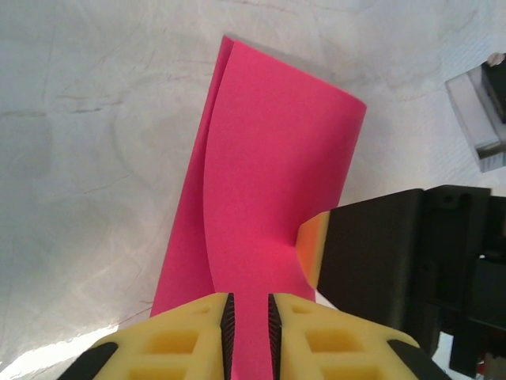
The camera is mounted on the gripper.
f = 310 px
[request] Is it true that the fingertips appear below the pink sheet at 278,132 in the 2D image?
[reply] Yes.
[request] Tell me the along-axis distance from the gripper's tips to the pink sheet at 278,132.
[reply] Something like 0.086 m.
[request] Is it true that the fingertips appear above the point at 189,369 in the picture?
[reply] Yes.
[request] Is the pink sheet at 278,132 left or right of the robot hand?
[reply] Right, that's it.
